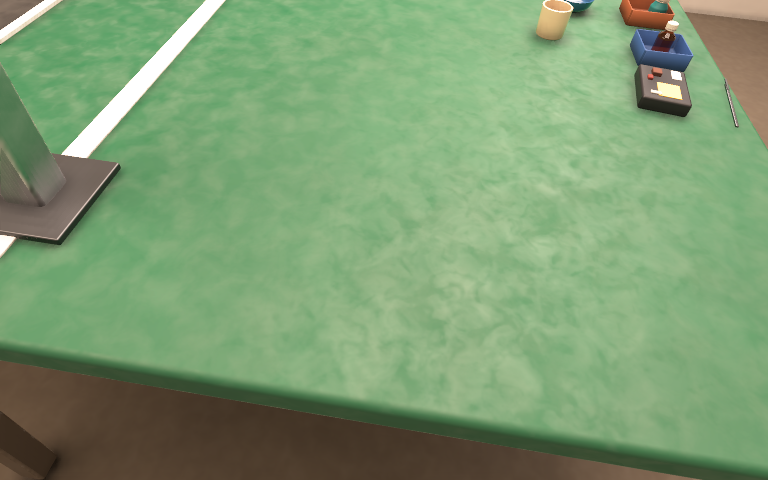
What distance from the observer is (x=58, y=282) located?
606mm

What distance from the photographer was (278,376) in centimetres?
54.1

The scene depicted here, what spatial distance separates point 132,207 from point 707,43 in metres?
3.351

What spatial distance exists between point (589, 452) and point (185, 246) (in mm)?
543

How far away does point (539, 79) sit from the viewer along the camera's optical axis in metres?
0.995

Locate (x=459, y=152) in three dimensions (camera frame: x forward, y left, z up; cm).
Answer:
(82.3, -12.6, 14.6)

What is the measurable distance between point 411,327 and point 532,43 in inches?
31.42

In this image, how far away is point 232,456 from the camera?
1.223 m

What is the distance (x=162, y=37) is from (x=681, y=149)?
102.4 cm

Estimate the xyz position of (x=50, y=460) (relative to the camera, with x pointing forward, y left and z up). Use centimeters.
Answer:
(117.3, 79.2, -52.3)

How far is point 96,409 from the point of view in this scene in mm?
1280

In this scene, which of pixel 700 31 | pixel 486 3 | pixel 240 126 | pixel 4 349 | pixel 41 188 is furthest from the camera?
pixel 700 31

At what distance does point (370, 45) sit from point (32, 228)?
0.712 m

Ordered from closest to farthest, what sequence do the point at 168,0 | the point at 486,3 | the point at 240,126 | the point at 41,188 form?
the point at 41,188, the point at 240,126, the point at 168,0, the point at 486,3

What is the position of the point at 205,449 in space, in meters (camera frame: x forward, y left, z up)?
(1.230, 0.445, -0.522)

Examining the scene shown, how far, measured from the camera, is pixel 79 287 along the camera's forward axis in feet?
1.977

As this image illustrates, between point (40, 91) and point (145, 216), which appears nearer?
point (145, 216)

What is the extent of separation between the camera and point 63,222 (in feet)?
2.148

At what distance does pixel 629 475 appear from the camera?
124.7cm

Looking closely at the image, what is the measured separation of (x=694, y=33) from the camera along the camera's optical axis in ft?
3.871

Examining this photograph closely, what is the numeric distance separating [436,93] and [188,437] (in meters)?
1.025

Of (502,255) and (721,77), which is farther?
(721,77)

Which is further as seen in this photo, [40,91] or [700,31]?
[700,31]
